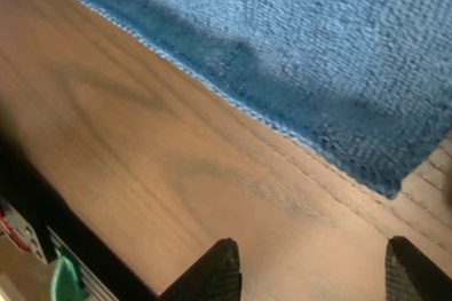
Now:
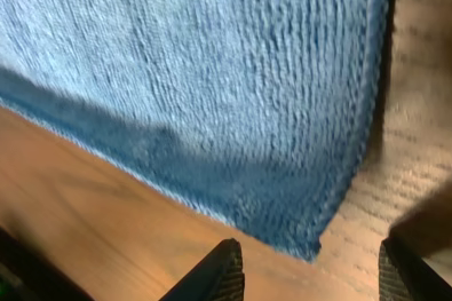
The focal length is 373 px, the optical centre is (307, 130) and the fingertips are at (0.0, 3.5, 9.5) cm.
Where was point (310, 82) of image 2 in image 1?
[437, 30]
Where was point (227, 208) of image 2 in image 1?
[314, 135]
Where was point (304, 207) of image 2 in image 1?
[399, 148]
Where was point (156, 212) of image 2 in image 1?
[186, 129]
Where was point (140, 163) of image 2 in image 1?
[213, 72]
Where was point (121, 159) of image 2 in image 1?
[191, 65]
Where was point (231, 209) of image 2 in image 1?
[319, 136]
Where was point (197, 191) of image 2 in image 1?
[278, 112]
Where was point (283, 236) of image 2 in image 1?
[370, 170]
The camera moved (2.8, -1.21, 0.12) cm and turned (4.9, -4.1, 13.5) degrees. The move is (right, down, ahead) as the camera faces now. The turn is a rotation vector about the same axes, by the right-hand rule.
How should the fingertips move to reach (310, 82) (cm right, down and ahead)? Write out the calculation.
In image 1: (437, 30)
Lens distortion: small
Without the rotation = (437, 30) rotated by (-4.9, 4.1, -13.5) degrees = (441, 31)
Disparity in x = 441 - 310 = 131 px
Pixels from centre = 441 - 307 = 134 px
Depth = (focal length * move right - pixels from centre * move ahead) / disparity = (373 * 2.8 - 134 * 0.12) / 131 = (1044.4 - 16.08) / 131 = 1028.32 / 131 = 7.8 cm
Right of the camera = (x - centre x) * depth / focal length = (310 - 307) * 7.8 / 373 = 0.1 cm
Down from the camera = (y - centre y) * depth / focal length = (82 - 130) * 7.8 / 373 = -1.0 cm
From the fingertips = (right, down, depth) - fingertips = (0.1, -1.0, 7.8) - (0.0, 3.5, 9.5) = (0.1, -4.5, -1.7) cm
Between the fingers? no
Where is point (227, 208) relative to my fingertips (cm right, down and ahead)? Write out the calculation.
In image 1: (314, 135)
Lens distortion: small
Without the rotation = (314, 135) rotated by (-4.9, 4.1, -13.5) degrees = (345, 162)
Disparity in x = 345 - 227 = 118 px
Pixels from centre = 345 - 307 = 38 px
Depth = (focal length * move right - pixels from centre * move ahead) / disparity = (373 * 2.8 - 38 * 0.12) / 118 = (1044.4 - 4.56) / 118 = 1039.84 / 118 = 8.8 cm
Right of the camera = (x - centre x) * depth / focal length = (227 - 307) * 8.8 / 373 = -1.9 cm
Down from the camera = (y - centre y) * depth / focal length = (208 - 130) * 8.8 / 373 = 1.8 cm
From the fingertips = (right, down, depth) - fingertips = (-1.9, 1.8, 8.8) - (0.0, 3.5, 9.5) = (-1.9, -1.7, -0.7) cm
Between the fingers? maybe
